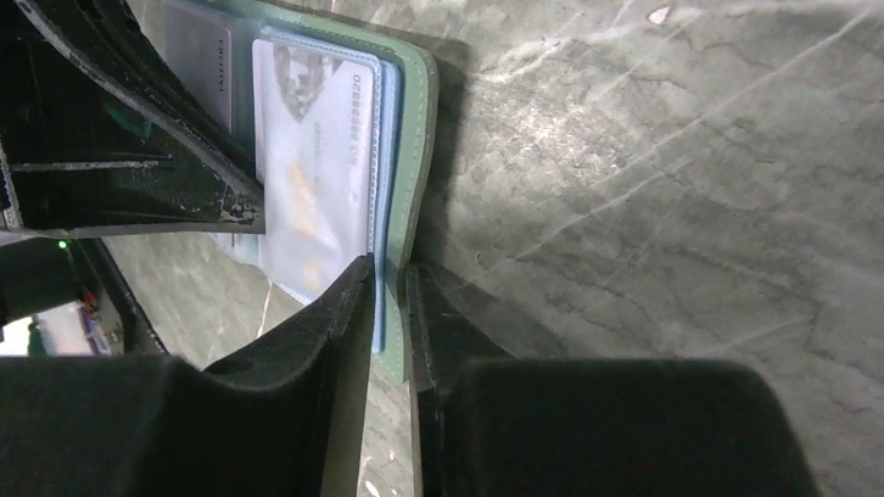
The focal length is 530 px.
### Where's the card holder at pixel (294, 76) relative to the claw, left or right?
My answer: left.

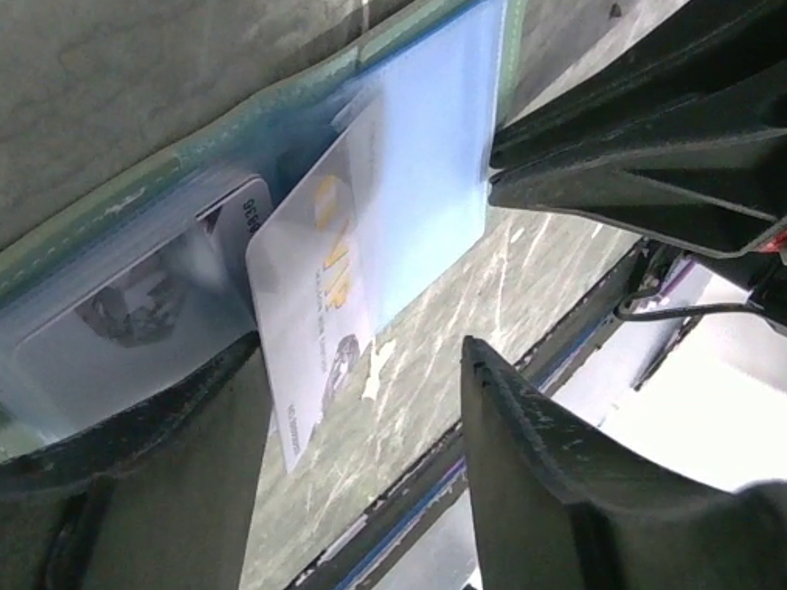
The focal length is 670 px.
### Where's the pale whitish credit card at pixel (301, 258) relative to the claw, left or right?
My answer: left.

